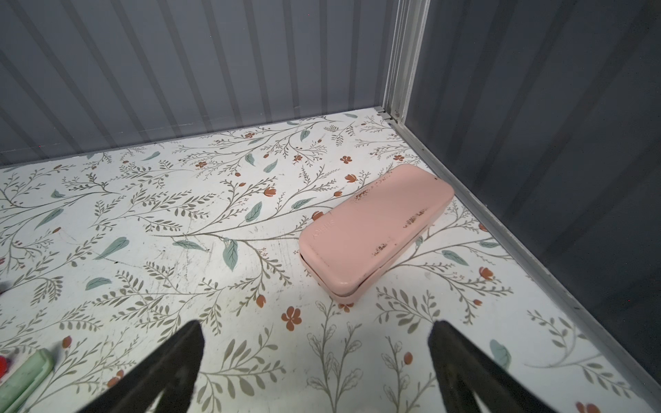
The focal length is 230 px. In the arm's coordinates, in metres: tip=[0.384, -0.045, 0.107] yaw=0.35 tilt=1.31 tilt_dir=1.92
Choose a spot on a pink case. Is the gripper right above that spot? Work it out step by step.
Pink case: pixel (352, 244)
Going straight down, the gripper lands at: (325, 392)
Gap right in the picture ≈ 0.024 m
Gap up in the picture ≈ 0.090 m
Picture right, in the arm's axes = (cos(yaw), sin(yaw)) = (cos(0.35), sin(0.35)) = (0.939, 0.343)
Picture up, in the arm's axes = (-sin(yaw), cos(yaw)) = (-0.343, 0.939)
Move = gap right × picture right + gap up × picture up = 0.024 × (0.939, 0.343) + 0.090 × (-0.343, 0.939) = (-0.008, 0.093) m
Target = tip + move = (0.384, -0.045) + (-0.008, 0.093) = (0.376, 0.048) m
Length of the move = √((-0.008)² + 0.093²) = 0.093 m
Lined up (within 0.02 m)? 0.093 ≥ 0.02, so no
